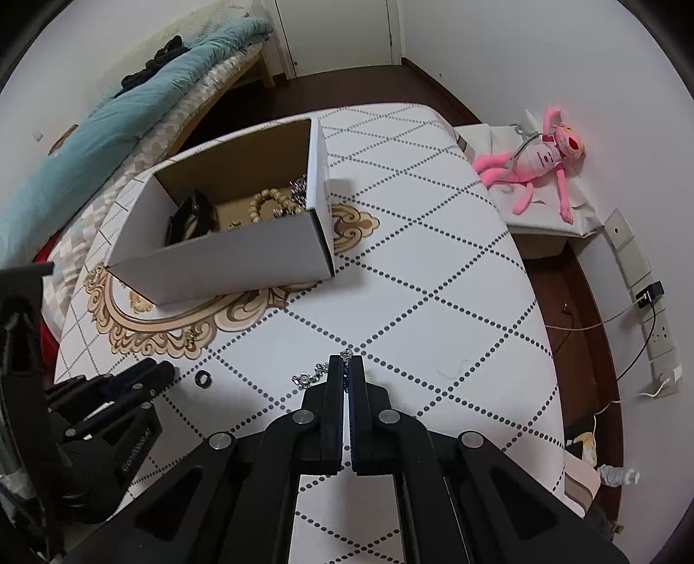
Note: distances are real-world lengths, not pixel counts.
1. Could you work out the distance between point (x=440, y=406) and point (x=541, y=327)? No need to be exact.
~95 mm
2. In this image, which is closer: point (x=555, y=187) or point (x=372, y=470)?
Point (x=372, y=470)
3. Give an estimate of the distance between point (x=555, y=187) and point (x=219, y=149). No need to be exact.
~751 mm
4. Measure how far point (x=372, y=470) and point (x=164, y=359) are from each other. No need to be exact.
~196 mm
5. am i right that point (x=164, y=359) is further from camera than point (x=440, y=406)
Yes
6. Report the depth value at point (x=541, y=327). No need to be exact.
~153 mm
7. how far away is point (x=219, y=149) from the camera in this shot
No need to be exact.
~196 mm
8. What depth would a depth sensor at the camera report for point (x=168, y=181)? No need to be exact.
~211 mm
